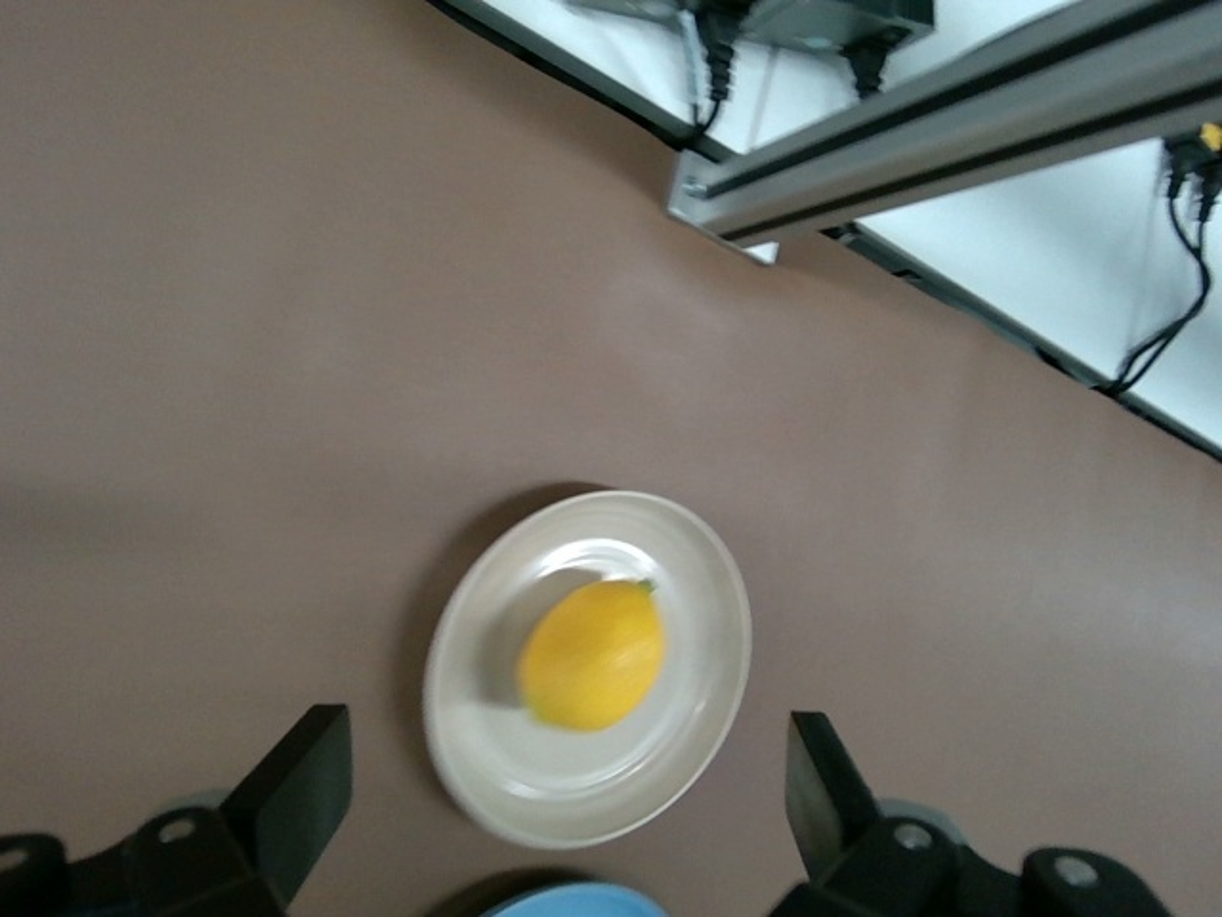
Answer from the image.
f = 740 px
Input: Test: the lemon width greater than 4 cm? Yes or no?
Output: yes
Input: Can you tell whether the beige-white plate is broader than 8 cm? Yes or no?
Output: yes
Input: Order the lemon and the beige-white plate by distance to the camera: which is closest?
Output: lemon
